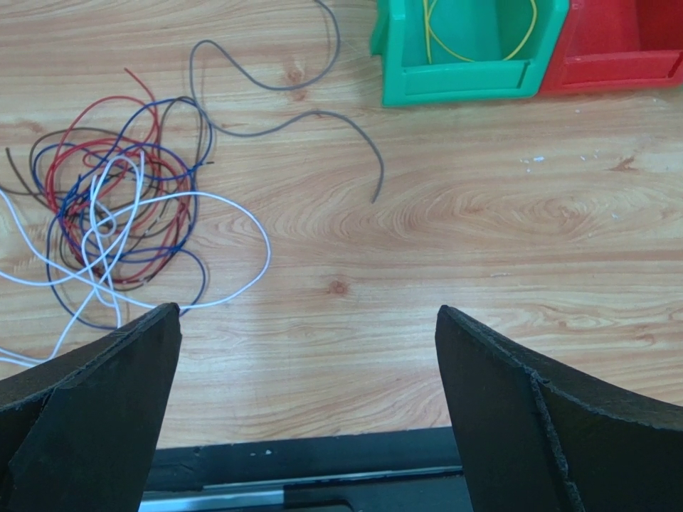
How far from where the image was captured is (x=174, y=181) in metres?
0.357

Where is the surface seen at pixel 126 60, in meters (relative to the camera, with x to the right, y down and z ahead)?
(-0.173, -0.157, 0.360)

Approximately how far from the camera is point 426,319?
37.5 cm

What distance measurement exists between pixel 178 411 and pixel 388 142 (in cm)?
27.0

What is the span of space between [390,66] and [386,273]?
0.154m

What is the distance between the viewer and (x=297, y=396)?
360 millimetres

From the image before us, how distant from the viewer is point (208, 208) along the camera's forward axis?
0.360 metres

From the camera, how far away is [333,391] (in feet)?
1.192

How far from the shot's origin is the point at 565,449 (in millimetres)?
76

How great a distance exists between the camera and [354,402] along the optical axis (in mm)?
365

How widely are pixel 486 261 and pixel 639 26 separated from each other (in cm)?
24.0

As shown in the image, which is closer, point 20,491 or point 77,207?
point 20,491

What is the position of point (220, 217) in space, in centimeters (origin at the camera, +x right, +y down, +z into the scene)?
(-9.6, -3.1, 36.1)

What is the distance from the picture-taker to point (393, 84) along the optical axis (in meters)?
0.340

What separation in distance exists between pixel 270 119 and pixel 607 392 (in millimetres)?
333

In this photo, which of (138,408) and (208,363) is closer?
(138,408)

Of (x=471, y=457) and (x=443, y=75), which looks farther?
(x=443, y=75)

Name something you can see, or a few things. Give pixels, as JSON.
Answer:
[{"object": "cables", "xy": [110, 213]}, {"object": "single grey cable", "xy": [291, 121]}]
